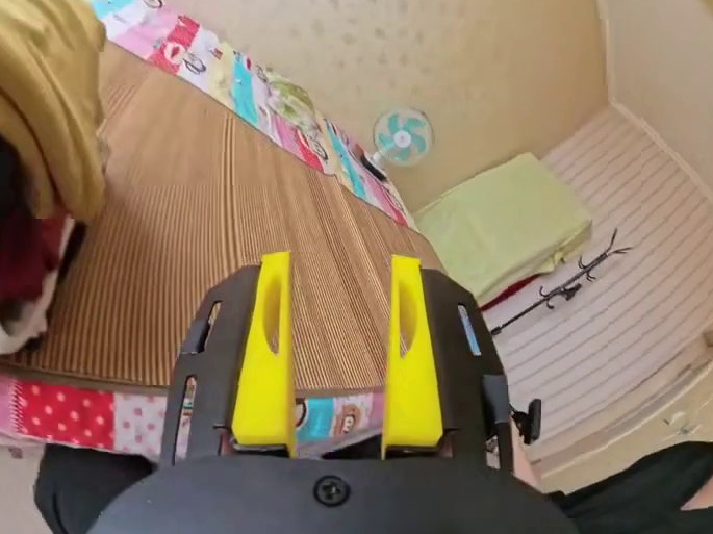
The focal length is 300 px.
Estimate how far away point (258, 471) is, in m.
0.048
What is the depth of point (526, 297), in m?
2.293
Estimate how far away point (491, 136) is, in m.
2.144
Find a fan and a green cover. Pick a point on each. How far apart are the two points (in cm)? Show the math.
Fan: pixel (402, 136), depth ≈ 162.8 cm
Green cover: pixel (503, 220), depth ≈ 222.0 cm
Gap in the image plane ≈ 104.3 cm
Depth gap = 222.0 - 162.8 = 59.2 cm
Straight-line distance = √(gap in the image plane² + depth gap²) = √(104.3² + 59.2²) = 119.9 cm
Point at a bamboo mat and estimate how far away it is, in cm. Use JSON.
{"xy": [257, 210], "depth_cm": 62.6}
